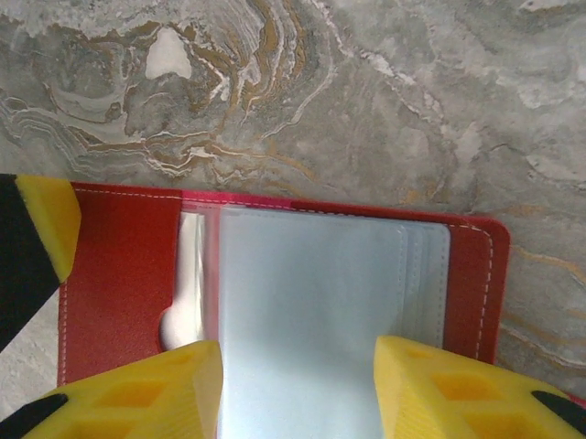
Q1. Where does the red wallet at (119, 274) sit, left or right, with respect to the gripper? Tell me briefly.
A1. Left, that's it.

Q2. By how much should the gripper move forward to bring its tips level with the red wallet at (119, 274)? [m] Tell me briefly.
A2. About 0.046 m.

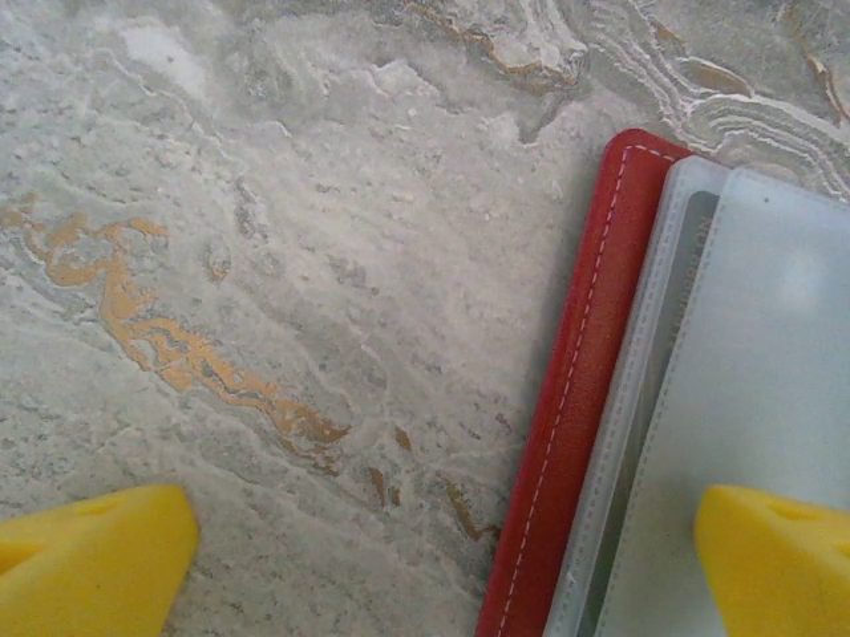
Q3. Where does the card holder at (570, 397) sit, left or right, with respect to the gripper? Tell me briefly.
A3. Right, that's it.

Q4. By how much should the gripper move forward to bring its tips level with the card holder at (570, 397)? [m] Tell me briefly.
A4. About 0.013 m.

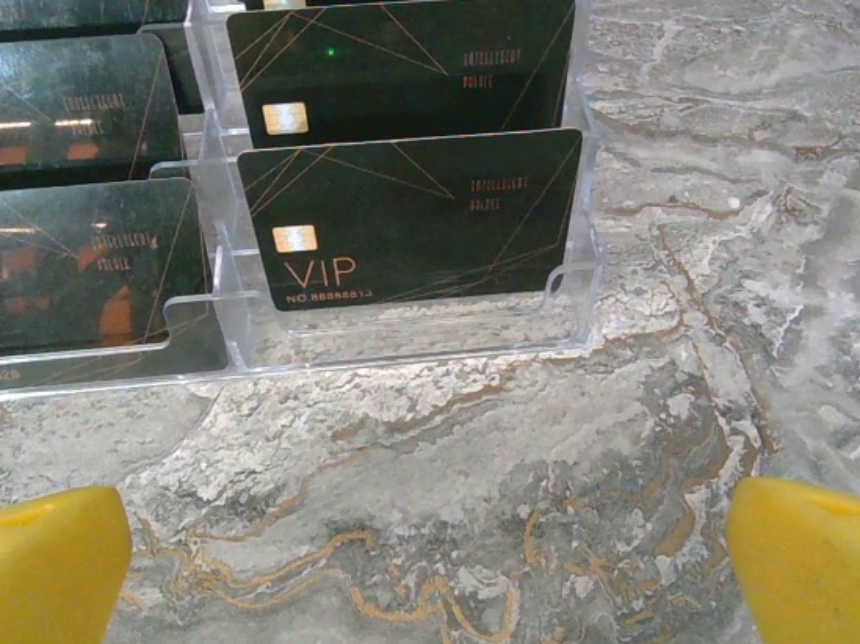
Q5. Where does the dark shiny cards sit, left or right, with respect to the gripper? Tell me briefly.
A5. Left, that's it.

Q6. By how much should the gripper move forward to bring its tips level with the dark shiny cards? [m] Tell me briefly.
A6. About 0.083 m.

